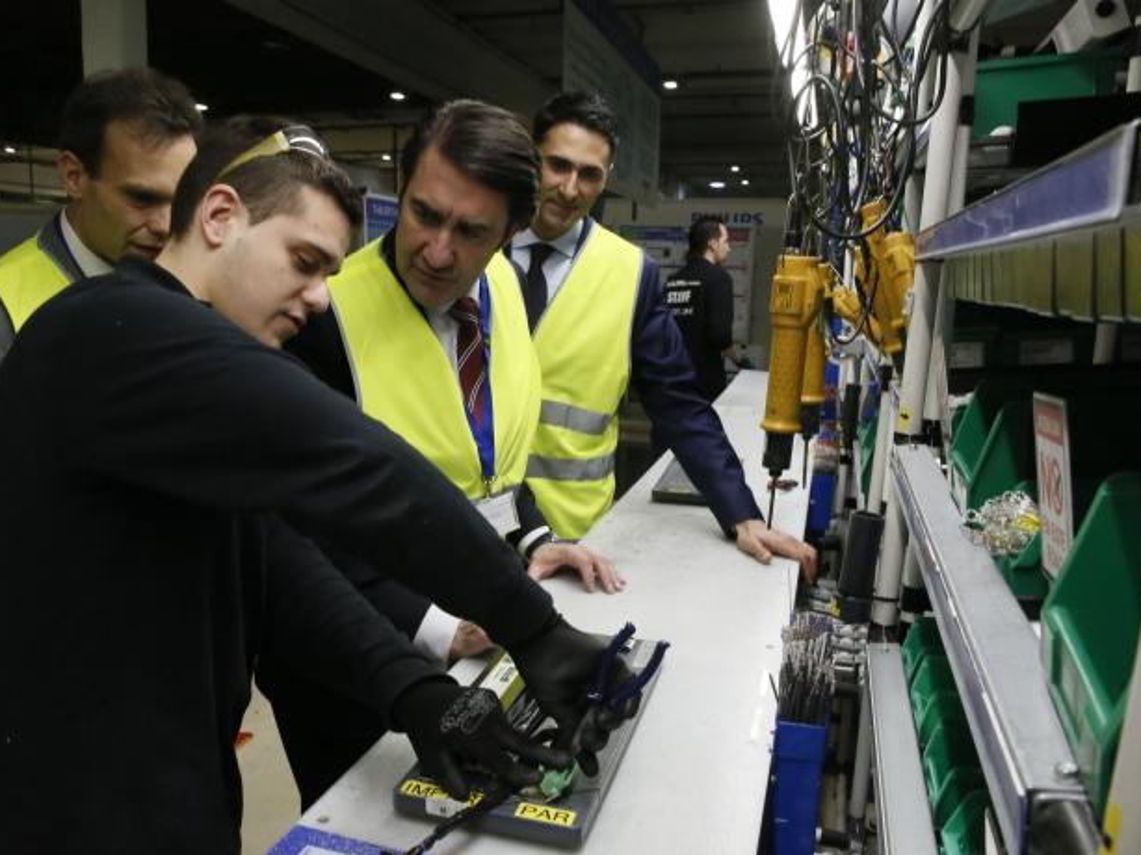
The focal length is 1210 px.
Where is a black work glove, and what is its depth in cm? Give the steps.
Pixel: (469, 736)
Opposite edges: (393, 703), (565, 766)
Size in the image = sqrt((565 - 393)**2 + (766 - 703)**2) = 183 px
Actual size ~ 18.5 cm
Distance = focal length * actual size / size in the image = 1210 * 18.5 / 183 = 122.3 cm
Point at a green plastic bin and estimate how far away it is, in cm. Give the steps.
Pixel: (1101, 621)
Opposite edges: (1089, 800), (1123, 476)
Size in the image = sqrt((1123 - 1089)**2 + (800 - 476)**2) = 326 px
Actual size ~ 25.7 cm
Distance = focal length * actual size / size in the image = 1210 * 25.7 / 326 = 95.4 cm
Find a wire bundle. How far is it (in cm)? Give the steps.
Pixel: (807, 670)
Opposite edges: (803, 722), (811, 614)
Size in the image = sqrt((811 - 803)**2 + (722 - 614)**2) = 108 px
Actual size ~ 13.7 cm
Distance = focal length * actual size / size in the image = 1210 * 13.7 / 108 = 153.5 cm
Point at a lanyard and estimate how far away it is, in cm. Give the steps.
Pixel: (487, 398)
Opposite edges: (482, 276), (485, 491)
Size in the image = sqrt((485 - 482)**2 + (491 - 276)**2) = 215 px
Actual size ~ 31.3 cm
Distance = focal length * actual size / size in the image = 1210 * 31.3 / 215 = 176.2 cm
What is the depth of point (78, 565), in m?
1.122
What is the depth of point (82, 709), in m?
1.147
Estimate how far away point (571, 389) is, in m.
2.174
